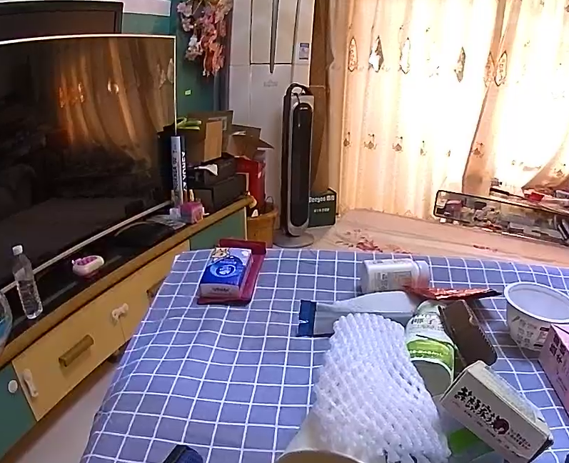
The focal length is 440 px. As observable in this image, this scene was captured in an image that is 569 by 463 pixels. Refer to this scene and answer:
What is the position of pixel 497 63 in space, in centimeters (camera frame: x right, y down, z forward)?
(130.5, -117.9, 251.3)

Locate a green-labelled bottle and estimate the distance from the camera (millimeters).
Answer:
[432,350], 348 millimeters

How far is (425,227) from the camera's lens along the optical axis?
2513 millimetres

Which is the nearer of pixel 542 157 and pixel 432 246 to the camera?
pixel 432 246

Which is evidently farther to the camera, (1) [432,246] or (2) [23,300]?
(1) [432,246]

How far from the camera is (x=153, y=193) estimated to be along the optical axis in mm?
2109

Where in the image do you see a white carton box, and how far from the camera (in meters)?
[492, 414], 0.235 meters

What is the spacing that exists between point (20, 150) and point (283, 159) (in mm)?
1581

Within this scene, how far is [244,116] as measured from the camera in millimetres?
2666

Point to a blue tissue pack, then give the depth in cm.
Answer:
[228,279], 55.1 cm

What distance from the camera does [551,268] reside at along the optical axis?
583mm

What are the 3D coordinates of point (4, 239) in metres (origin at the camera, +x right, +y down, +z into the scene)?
(-1.010, -0.037, 1.351)

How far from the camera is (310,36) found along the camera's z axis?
259.3 centimetres

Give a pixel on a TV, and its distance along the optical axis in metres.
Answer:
(25, 161), 1.418 metres

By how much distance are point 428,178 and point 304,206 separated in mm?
889

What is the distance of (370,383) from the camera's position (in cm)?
29.0

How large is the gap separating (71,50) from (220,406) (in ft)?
5.407

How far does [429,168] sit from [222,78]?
1.491m

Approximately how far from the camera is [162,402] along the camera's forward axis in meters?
0.378

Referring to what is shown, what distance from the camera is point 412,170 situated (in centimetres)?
292.5

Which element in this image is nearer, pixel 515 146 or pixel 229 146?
pixel 229 146

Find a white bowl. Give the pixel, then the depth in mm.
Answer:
(540, 314), 438 mm
